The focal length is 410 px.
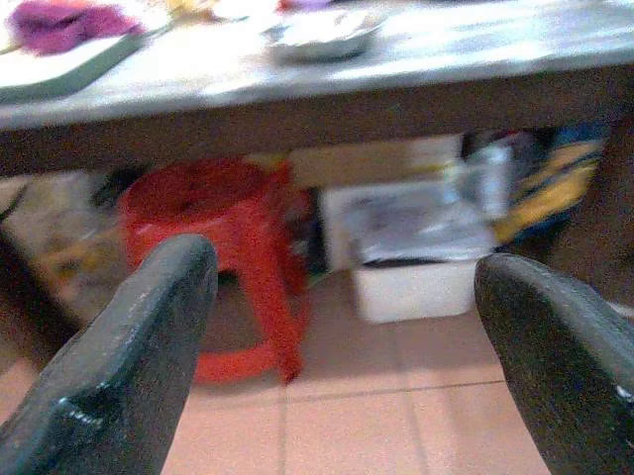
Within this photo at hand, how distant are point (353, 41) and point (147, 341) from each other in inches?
18.56

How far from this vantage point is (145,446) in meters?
0.065

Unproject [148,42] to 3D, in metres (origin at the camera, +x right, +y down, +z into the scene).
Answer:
(-0.301, -0.345, 0.699)

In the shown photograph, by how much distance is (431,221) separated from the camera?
96.3 centimetres

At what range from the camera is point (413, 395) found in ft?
2.984

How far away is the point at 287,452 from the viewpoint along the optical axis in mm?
840

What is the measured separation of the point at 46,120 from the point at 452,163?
955 millimetres

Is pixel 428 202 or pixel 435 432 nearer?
pixel 435 432

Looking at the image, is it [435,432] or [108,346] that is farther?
[435,432]

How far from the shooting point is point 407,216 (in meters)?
0.985

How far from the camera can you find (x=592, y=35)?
47.4cm

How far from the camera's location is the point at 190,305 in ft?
0.268

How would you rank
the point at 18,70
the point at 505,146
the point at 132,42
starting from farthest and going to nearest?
the point at 505,146
the point at 132,42
the point at 18,70

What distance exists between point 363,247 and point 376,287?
0.119 meters

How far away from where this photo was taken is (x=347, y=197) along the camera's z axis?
3.545ft

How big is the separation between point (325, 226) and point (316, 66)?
702mm

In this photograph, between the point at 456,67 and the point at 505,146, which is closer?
the point at 456,67

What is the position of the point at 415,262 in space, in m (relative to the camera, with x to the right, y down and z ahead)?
(0.219, 0.056, 0.918)

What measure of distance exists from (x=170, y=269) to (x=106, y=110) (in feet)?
1.478

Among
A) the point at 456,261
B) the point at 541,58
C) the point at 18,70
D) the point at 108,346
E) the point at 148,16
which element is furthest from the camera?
the point at 456,261

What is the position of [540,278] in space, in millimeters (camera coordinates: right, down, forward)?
(44, 8, 79)

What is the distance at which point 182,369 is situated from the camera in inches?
3.10

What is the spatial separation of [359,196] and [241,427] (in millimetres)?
630
